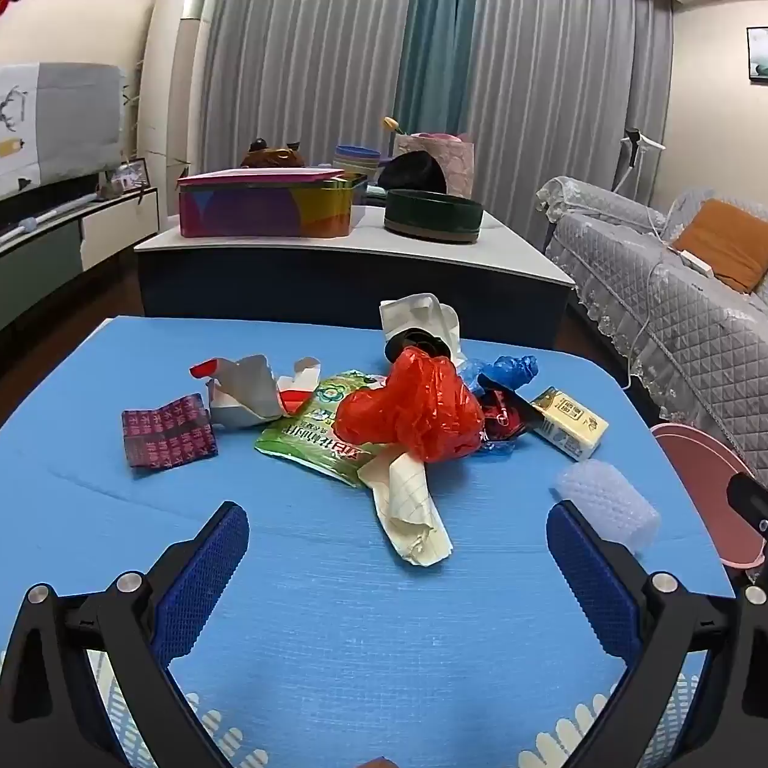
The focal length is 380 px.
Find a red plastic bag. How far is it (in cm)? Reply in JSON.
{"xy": [423, 409], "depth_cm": 22.9}
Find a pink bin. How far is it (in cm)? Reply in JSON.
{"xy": [702, 461], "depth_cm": 42.8}
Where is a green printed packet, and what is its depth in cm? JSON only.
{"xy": [305, 436], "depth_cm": 28.9}
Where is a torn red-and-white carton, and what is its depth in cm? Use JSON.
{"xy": [247, 395], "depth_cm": 27.4}
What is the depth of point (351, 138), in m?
1.768
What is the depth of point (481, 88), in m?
1.560
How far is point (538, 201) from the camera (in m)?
1.646
